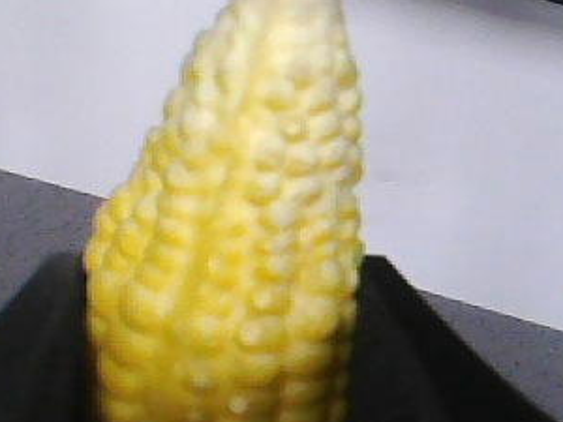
Which object lies further away from the lens, the spot at pixel (248, 361) or the spot at pixel (492, 117)?
The spot at pixel (492, 117)
From the camera, how far is the spot at pixel (490, 269), in cm?
Approximately 79.9 centimeters
With the spot at pixel (289, 192) as zero, what's the depth of the spot at pixel (460, 201), in cm?
Approximately 65.5 centimeters
How far do you reckon the spot at pixel (289, 192) is from the spot at pixel (490, 269), in cm?
Approximately 71.5 centimeters
i need the depth for the spot at pixel (244, 415)
Answer in cm.
Approximately 10.6 centimeters
Depth estimate for the spot at pixel (524, 162), please. Answer in cm.
Approximately 73.0 centimeters
Please give distance of the spot at pixel (492, 117) from the spot at pixel (244, 415). Answer in cm.
Approximately 63.2 centimeters
